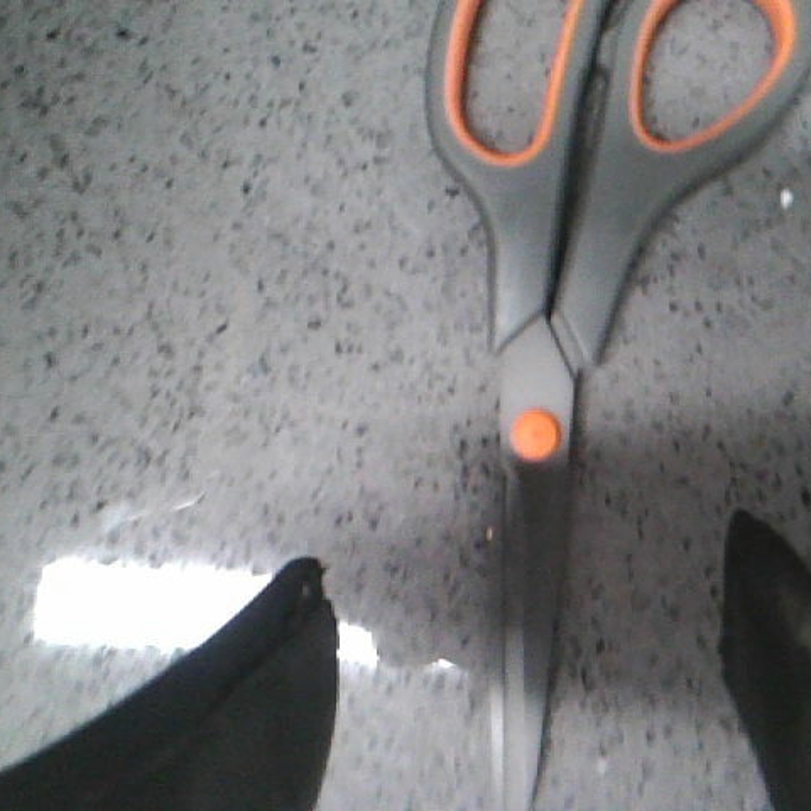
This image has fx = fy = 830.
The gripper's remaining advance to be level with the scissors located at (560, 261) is 2.9 inches.
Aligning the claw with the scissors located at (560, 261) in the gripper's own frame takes 0.2 inches right and 1.4 inches up.
